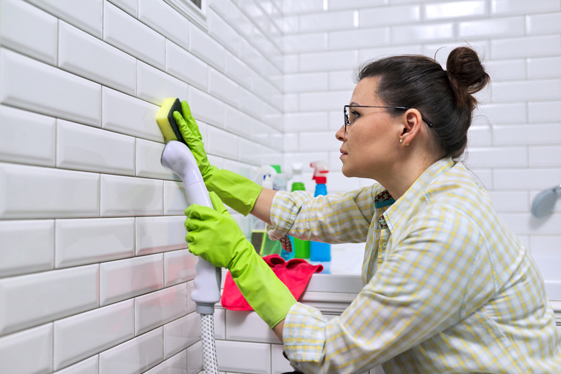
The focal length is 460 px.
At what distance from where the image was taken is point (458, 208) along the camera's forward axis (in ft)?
2.75

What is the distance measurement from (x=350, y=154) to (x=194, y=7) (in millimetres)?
560

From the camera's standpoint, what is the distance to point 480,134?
6.16 feet

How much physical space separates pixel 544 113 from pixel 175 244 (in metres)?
1.55

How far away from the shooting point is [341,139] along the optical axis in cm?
113

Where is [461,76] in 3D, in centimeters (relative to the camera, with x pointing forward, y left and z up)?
(103, -41, 25)

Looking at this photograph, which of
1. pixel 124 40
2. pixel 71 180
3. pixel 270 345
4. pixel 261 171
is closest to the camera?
pixel 71 180

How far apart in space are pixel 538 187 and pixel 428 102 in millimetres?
1090

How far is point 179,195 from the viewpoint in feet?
3.73

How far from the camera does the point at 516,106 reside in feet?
6.08

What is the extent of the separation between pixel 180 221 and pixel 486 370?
29.0 inches

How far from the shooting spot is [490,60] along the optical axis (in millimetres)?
1859

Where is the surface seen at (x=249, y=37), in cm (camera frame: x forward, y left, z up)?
(162, 11, 53)

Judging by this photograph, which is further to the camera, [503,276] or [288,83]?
[288,83]

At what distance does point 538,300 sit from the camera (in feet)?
2.96

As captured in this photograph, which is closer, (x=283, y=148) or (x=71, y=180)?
(x=71, y=180)

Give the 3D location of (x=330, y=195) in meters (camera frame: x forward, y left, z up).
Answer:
(1.29, -0.14, -0.02)

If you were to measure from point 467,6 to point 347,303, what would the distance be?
1387mm

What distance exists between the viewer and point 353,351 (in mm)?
820

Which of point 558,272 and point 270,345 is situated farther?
point 558,272

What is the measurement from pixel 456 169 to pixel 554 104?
1.13m

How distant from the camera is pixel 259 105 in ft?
5.68

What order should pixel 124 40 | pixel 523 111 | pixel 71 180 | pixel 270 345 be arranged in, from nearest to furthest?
pixel 71 180
pixel 124 40
pixel 270 345
pixel 523 111
